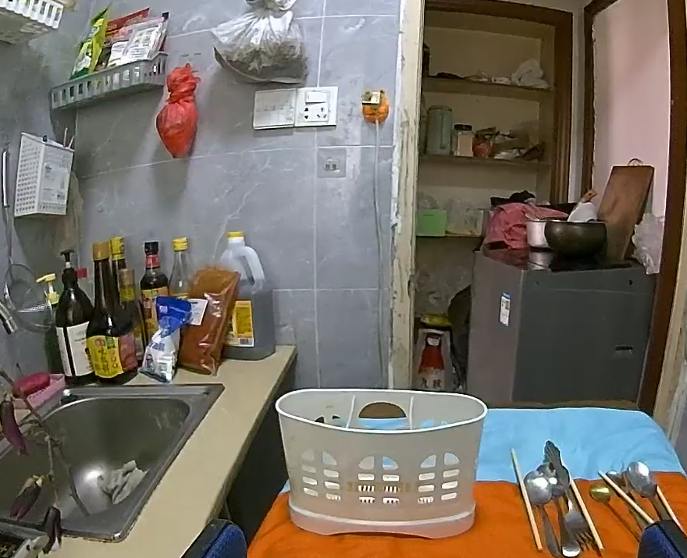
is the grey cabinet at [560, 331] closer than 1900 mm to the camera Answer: Yes.
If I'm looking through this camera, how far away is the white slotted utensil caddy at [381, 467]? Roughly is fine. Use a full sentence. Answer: Seen from the camera, the white slotted utensil caddy at [381, 467] lies at a depth of 390 mm.
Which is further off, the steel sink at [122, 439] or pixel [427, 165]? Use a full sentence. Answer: When the steel sink at [122, 439] and pixel [427, 165] are compared by camera distance, the farther is pixel [427, 165].
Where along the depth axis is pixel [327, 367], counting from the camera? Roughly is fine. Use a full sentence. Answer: As far as I can tell, pixel [327, 367] is 1048 mm from the camera.
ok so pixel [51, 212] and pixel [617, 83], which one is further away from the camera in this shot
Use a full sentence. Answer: Between pixel [51, 212] and pixel [617, 83], the greater distance from the camera belongs to pixel [617, 83].
